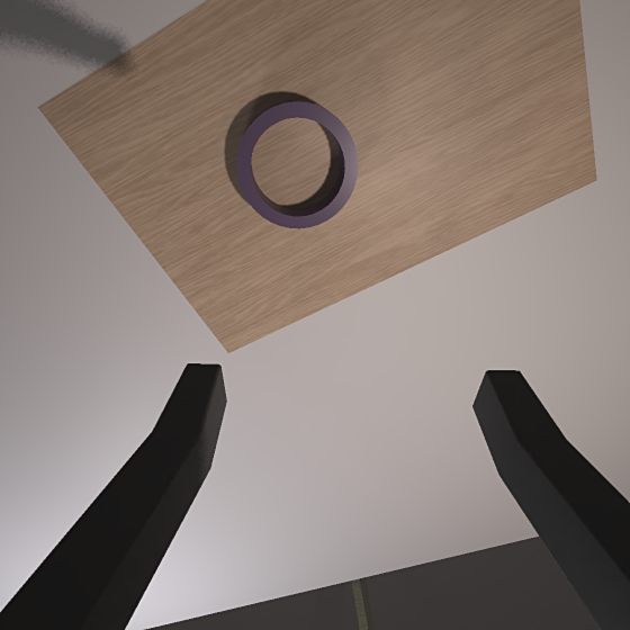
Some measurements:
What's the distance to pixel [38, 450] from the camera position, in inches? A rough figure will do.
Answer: 19 in
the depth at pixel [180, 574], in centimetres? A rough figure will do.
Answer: 65 cm
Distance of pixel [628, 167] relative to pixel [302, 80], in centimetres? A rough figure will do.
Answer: 31 cm
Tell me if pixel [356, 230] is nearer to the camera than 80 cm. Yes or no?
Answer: Yes
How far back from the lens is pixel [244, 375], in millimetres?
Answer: 457 mm
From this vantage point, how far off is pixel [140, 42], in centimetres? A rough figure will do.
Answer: 29 cm
